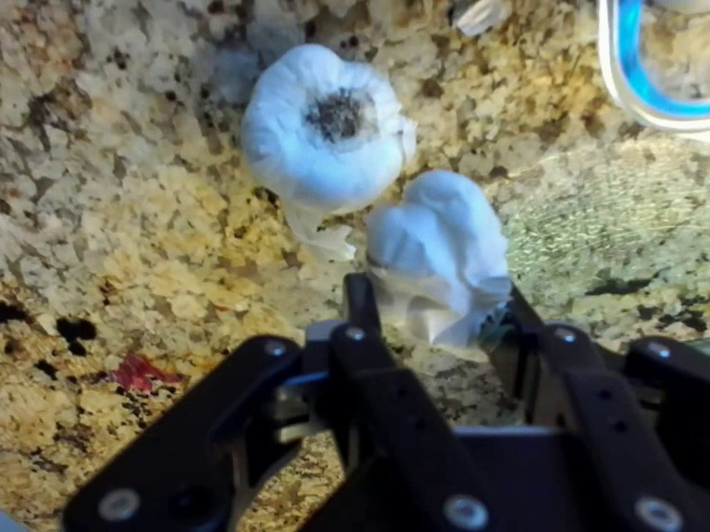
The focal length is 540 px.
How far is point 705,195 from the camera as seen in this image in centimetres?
23.3

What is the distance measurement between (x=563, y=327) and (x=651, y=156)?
132 mm

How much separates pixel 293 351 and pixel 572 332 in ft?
0.21

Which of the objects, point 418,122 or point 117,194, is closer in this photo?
point 418,122

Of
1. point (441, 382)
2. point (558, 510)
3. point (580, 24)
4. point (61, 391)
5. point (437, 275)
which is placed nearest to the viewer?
point (558, 510)

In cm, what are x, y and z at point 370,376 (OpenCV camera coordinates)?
(0.3, 2.1, 10.2)

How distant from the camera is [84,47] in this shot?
214 millimetres

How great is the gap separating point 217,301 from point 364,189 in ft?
0.40

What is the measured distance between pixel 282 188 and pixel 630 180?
146 mm

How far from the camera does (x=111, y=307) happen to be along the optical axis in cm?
28.3

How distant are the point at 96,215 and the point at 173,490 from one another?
0.682 ft

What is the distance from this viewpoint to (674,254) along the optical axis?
24.8cm

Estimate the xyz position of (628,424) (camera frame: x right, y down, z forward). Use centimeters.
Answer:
(4.5, 2.6, 9.1)

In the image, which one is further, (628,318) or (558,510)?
(628,318)

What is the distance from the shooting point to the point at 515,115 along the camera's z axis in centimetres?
22.0

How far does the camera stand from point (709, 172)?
228mm

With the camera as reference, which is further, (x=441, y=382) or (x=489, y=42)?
(x=441, y=382)

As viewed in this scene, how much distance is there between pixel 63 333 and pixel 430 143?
0.732 feet

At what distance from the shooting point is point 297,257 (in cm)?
26.0

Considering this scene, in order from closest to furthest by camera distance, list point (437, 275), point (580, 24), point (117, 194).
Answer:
point (437, 275) < point (580, 24) < point (117, 194)

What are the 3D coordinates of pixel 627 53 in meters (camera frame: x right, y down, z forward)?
(0.073, -0.057, 0.150)

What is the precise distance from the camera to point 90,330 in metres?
0.29

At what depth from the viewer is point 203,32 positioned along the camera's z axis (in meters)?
0.21
